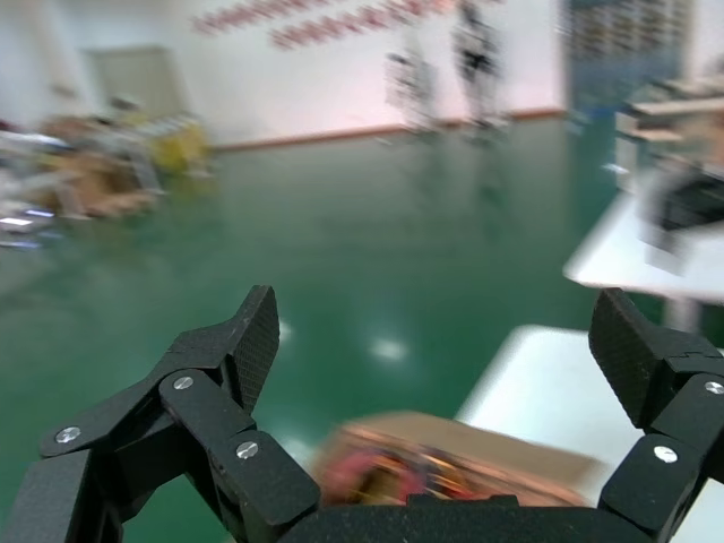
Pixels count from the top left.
the camera and the spot at pixel (387, 464) less than 300 mm apart?
[A] No
[B] Yes
[A]
Depth of the spot at pixel (414, 448) from the viewer?
[A] 489 mm
[B] 715 mm
[C] 1046 mm
[D] 334 mm
[A]
How far is the spot at pixel (387, 464) to the spot at pixel (515, 462)?
[A] 41 mm
[B] 127 mm
[C] 72 mm
[D] 23 mm
[B]
depth of the spot at pixel (515, 462)
[A] 447 mm
[B] 217 mm
[A]
How much distance separates the camera from the spot at pixel (695, 387)?
[A] 99 mm
[B] 153 mm
[A]
What depth does the camera see the spot at pixel (630, 509) at?
[A] 47 mm
[B] 70 mm
[B]
